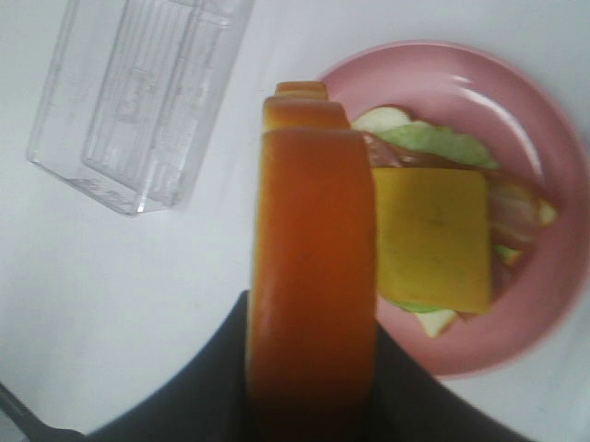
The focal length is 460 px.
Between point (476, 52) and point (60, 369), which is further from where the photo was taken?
point (60, 369)

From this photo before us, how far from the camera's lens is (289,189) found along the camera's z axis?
0.07 metres

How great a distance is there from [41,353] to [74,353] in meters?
0.05

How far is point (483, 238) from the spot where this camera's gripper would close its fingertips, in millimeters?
167

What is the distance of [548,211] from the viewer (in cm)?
26.0

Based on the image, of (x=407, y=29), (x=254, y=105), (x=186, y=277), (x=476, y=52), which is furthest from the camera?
(x=186, y=277)

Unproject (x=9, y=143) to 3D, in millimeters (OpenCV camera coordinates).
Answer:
(-300, -65, 489)

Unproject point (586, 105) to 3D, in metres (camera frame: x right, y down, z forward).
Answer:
(0.172, -0.059, 0.275)

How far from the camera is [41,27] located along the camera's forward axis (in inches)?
18.63

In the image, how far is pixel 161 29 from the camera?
1.327 feet

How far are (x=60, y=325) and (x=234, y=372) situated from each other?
439 mm

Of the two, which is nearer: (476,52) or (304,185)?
(304,185)

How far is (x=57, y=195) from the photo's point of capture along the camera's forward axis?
45.7 centimetres

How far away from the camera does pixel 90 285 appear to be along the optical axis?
43.2 cm

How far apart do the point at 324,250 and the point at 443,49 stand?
0.26 meters

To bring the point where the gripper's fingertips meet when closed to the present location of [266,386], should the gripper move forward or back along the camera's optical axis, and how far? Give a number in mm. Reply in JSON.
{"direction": "back", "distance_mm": 53}

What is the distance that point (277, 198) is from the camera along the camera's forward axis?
0.07 m

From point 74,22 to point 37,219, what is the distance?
198 mm

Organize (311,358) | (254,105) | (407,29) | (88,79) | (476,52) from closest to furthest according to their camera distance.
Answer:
(311,358) < (476,52) < (407,29) < (254,105) < (88,79)

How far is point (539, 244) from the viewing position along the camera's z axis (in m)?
0.28

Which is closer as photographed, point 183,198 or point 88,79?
point 183,198

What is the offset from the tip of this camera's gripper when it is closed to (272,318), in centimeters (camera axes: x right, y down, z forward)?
(-0.4, -1.5, -5.3)

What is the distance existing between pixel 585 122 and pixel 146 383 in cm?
38.5

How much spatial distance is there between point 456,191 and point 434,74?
0.09 m

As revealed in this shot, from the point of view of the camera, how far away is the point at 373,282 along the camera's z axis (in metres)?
0.07

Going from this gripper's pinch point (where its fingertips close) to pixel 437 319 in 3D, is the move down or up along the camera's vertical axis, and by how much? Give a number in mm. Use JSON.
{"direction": "down", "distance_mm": 38}

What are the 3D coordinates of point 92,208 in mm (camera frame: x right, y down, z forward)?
(-190, 3, 435)
